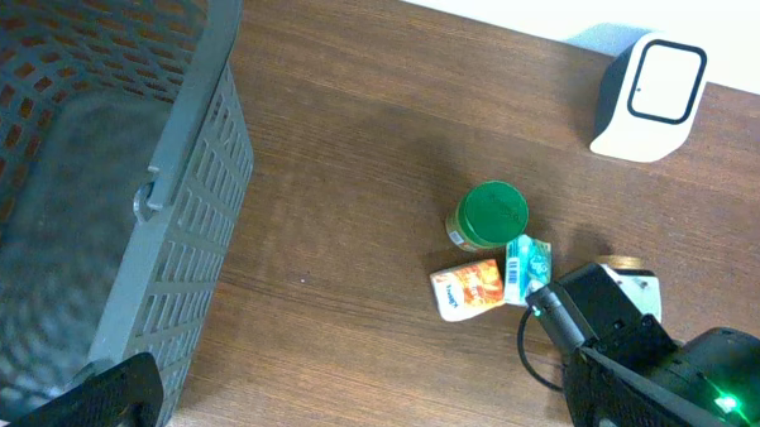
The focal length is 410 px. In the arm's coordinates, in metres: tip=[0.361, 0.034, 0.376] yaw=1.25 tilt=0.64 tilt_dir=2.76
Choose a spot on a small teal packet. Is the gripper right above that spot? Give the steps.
Small teal packet: pixel (526, 263)
Where the gripper would land: (349, 319)
Offset right in the image ~ 0.196 m
Offset up in the image ~ 0.064 m
Image right, in the arm's axes = (cos(yaw), sin(yaw)) = (cos(1.25), sin(1.25)) = (0.315, 0.949)
Image up, in the arm's axes = (-sin(yaw), cos(yaw)) = (-0.949, 0.315)
Move = offset right * image right + offset up * image up = 0.196 * (0.315, 0.949) + 0.064 * (-0.949, 0.315) = (0.001, 0.206) m
Target = tip + move = (0.361, 0.034) + (0.001, 0.206) = (0.362, 0.240) m
Length of the move = sqrt(0.001**2 + 0.206**2) = 0.206 m
Lined up (within 0.02 m)? 0.206 >= 0.02, so no
